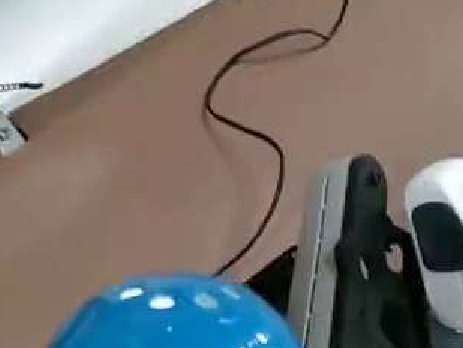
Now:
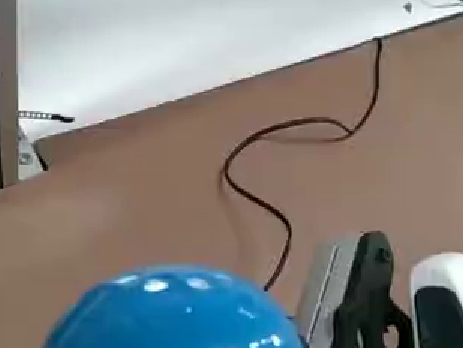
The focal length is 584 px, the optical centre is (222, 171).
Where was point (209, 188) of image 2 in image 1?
[195, 126]
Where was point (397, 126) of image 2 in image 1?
[374, 23]
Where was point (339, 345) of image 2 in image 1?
[344, 279]
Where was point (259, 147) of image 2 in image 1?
[238, 73]
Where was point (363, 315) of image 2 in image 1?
[363, 243]
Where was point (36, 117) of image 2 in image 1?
[4, 90]
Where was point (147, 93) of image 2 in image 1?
[113, 39]
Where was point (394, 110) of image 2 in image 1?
[369, 6]
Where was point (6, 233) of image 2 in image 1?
[2, 212]
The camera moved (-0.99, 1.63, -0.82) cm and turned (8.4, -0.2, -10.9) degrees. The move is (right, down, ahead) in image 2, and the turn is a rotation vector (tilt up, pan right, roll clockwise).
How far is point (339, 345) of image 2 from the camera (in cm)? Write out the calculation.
In image 1: (344, 279)
Lens distortion: small
Corrected for the turn = (344, 279) rotated by (-8.4, 0.2, 10.9) degrees = (319, 393)
Parallax in y = 393 - 345 = 48 px
Pixels from centre = 393 - 171 = 222 px
Depth = (focal length × move down - pixels from centre × move ahead) / parallax = (584 × 1.63 - 222 × (-0.82)) / 48 = (951.92 - (-182.04)) / 48 = 1133.96 / 48 = 23.6 cm
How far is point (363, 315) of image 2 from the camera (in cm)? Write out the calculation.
In image 1: (363, 243)
Lens distortion: small
Corrected for the turn = (363, 243) rotated by (-8.4, 0.2, 10.9) degrees = (345, 359)
Parallax in y = 359 - 315 = 44 px
Pixels from centre = 359 - 171 = 188 px
Depth = (focal length × move down - pixels from centre × move ahead) / parallax = (584 × 1.63 - 188 × (-0.82)) / 44 = (951.92 - (-154.16)) / 44 = 1106.08 / 44 = 25.1 cm
